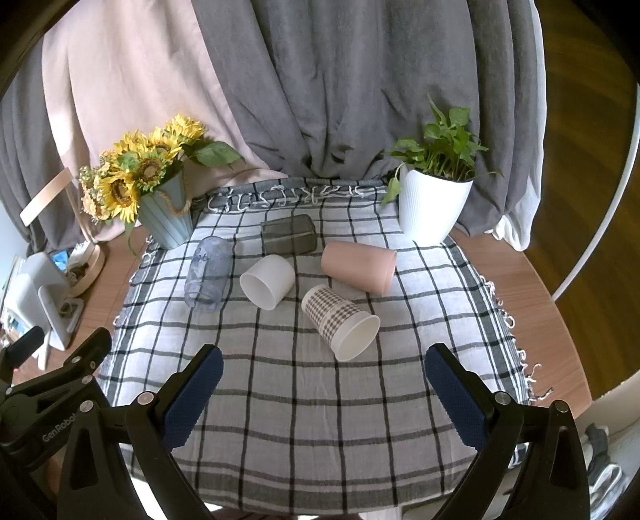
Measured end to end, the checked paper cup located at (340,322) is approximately 108 mm.
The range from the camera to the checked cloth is 278 mm.
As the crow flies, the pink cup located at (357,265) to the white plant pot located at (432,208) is 176 mm.
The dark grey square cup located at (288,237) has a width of 94 mm.
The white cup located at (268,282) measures 85 mm across.
